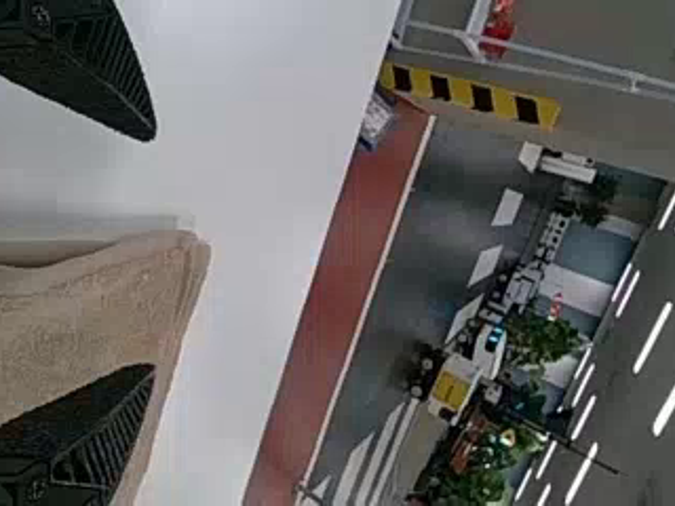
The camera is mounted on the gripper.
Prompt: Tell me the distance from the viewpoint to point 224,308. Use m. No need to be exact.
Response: 0.40 m

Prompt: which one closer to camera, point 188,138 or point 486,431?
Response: Point 188,138

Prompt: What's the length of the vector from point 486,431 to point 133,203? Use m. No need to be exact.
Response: 11.85 m

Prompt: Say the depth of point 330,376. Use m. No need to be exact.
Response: 3.31 m

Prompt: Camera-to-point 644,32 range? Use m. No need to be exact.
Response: 1.59 m

